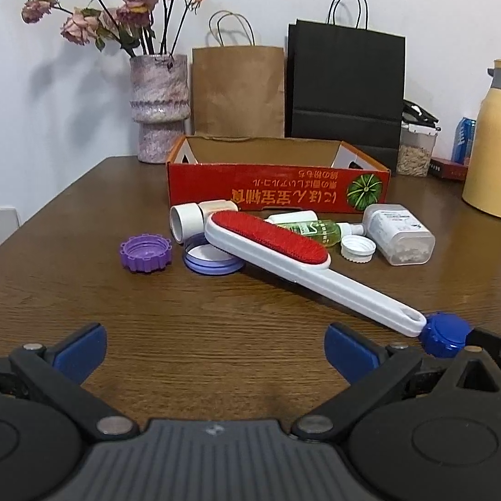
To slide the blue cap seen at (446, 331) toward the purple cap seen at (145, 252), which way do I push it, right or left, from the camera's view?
left
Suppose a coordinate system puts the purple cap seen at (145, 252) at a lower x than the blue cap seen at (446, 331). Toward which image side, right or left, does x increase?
right
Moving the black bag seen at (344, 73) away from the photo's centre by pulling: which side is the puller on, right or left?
right
